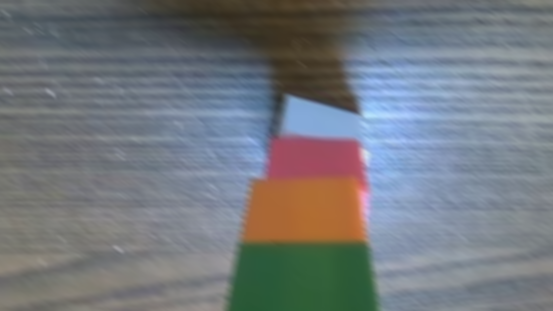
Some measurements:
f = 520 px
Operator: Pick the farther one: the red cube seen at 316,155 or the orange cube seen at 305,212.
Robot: the red cube
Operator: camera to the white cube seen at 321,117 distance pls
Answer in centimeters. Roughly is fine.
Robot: 17 centimetres
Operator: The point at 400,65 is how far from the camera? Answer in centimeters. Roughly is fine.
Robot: 16 centimetres
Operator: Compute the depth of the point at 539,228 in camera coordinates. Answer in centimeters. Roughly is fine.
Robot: 19 centimetres
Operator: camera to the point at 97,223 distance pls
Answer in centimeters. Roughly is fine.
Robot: 20 centimetres
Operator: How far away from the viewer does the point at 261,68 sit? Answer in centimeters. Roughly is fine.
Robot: 17 centimetres
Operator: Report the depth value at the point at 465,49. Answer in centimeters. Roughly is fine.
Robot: 16 centimetres
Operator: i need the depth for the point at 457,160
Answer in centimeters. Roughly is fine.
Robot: 18 centimetres
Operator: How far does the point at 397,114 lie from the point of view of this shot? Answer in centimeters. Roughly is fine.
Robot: 17 centimetres
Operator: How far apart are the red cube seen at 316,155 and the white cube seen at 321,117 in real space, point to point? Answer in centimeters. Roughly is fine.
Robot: 4 centimetres
